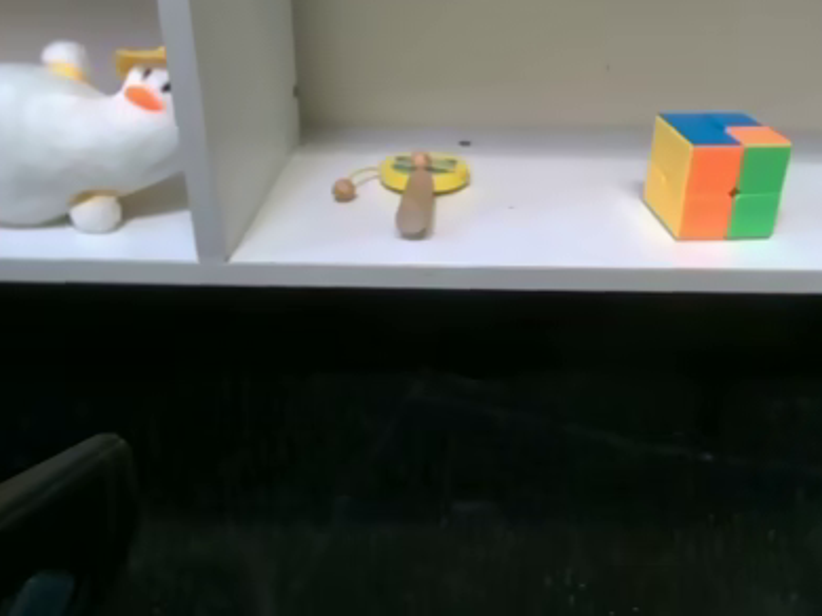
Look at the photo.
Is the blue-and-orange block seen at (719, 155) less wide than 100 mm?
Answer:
yes
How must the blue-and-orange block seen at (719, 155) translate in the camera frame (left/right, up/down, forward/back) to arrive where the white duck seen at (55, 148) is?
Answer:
302 mm left, 2 mm up, 8 mm back
